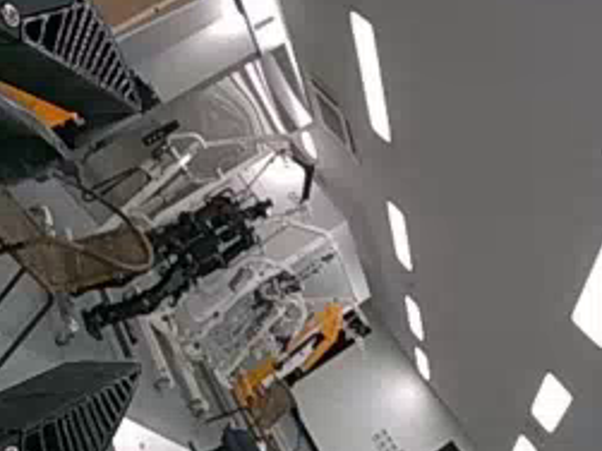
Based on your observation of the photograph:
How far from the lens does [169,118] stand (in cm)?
530.3

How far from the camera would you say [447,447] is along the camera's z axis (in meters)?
8.13

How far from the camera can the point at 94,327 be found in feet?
10.74

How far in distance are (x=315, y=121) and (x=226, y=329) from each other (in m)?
2.69

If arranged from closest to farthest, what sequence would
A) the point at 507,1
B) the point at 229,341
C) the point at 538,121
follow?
the point at 507,1
the point at 538,121
the point at 229,341

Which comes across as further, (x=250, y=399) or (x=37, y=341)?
(x=250, y=399)

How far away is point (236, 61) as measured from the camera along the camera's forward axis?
525.9 centimetres

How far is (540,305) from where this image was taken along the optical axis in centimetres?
387.0

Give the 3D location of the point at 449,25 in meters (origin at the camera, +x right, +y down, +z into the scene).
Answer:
(0.860, -1.160, 2.986)

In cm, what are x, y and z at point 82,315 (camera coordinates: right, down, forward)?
(-135.3, 56.0, 327.2)

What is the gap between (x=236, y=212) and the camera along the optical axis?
3.31 metres

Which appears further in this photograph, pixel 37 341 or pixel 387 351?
pixel 387 351

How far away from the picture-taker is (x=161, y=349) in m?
4.38

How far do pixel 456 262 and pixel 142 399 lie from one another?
3080 millimetres

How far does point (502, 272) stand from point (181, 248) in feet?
8.41

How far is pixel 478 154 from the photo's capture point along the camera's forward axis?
11.468ft

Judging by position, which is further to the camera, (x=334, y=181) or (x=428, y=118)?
(x=334, y=181)

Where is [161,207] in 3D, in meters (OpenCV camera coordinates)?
(-1.103, -0.142, 4.188)

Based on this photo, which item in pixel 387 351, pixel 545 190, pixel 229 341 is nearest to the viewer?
pixel 545 190

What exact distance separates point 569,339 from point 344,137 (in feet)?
10.44

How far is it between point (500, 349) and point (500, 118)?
2974mm

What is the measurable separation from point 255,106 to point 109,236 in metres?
3.80

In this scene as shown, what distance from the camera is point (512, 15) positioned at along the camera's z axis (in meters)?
2.47
